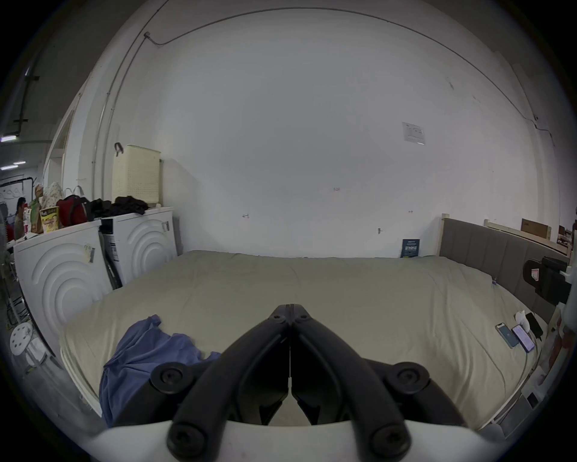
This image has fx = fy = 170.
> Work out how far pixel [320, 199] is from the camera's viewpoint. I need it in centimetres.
~115 cm.
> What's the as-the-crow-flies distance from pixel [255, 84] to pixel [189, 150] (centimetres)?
~76 cm.
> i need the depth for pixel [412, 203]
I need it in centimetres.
~109 cm.
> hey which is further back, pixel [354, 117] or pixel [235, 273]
Pixel [354, 117].
